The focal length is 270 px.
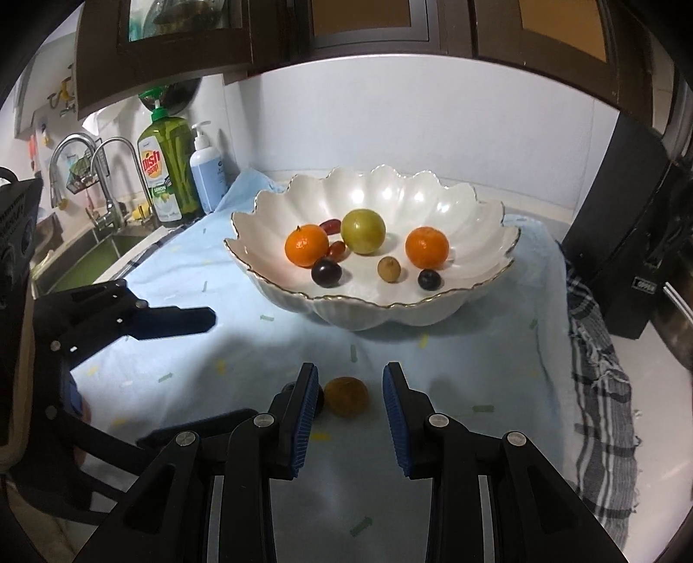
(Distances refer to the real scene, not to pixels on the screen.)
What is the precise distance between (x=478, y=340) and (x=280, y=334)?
16.0cm

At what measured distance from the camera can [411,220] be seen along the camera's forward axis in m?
0.327

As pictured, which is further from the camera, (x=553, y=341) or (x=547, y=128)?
(x=547, y=128)

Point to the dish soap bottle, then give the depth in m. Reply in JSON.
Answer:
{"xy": [166, 182], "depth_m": 0.365}

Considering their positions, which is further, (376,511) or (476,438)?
(376,511)

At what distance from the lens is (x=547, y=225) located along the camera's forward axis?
29.7 centimetres

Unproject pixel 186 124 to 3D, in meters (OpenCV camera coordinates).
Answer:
(-0.301, -0.320, 0.345)

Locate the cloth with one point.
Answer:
[216, 329]

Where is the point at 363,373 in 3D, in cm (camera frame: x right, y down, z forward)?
(0.9, 5.3, 18.0)

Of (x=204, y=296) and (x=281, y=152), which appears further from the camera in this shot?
(x=281, y=152)

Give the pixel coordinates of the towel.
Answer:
[602,381]

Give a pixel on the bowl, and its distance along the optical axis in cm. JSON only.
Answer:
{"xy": [433, 191], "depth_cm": 31.5}

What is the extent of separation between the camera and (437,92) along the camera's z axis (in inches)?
10.11

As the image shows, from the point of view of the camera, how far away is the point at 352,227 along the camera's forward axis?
0.263 metres

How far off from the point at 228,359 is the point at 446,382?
166 millimetres

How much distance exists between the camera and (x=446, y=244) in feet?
0.797

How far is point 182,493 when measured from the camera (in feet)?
0.139

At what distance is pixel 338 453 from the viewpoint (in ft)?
0.455

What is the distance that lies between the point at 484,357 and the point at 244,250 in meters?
0.216

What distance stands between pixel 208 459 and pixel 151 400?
0.526 feet

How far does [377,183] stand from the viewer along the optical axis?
1.126ft
